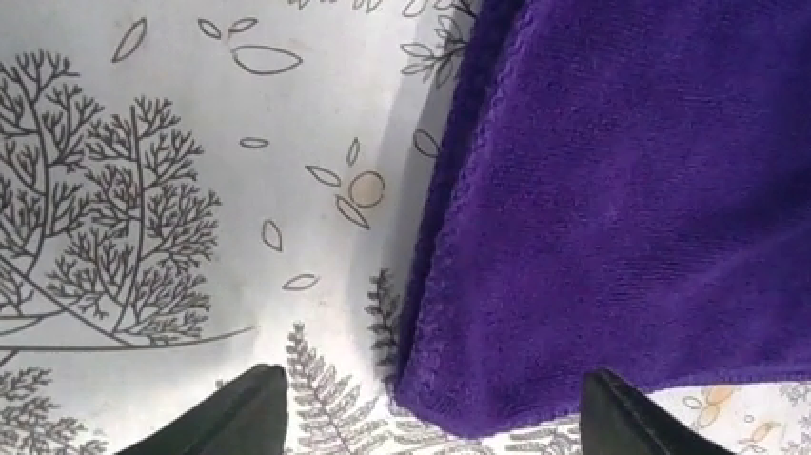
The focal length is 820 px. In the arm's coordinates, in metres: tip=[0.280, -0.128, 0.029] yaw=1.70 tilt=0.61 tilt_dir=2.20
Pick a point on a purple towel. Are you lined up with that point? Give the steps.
Purple towel: at (758, 105)
Going straight down, the gripper lands at: (368, 311)
Offset right in the image ≈ 0.100 m
Offset up in the image ≈ 0.026 m
Image right, in the arm's axes = (cos(yaw), sin(yaw)) = (cos(1.70), sin(1.70)) = (-0.129, 0.992)
Image up, in the arm's axes = (-sin(yaw), cos(yaw)) = (-0.992, -0.129)
Move = offset right × image right + offset up × image up = 0.100 × (-0.129, 0.992) + 0.026 × (-0.992, -0.129) = (-0.039, 0.096) m
Target = tip + move = (0.280, -0.128) + (-0.039, 0.096) = (0.241, -0.032) m
Distance to move = √((-0.039)² + 0.096²) = 0.104 m
Lined up (within 0.02 m)? 0.104 ≥ 0.02, so no
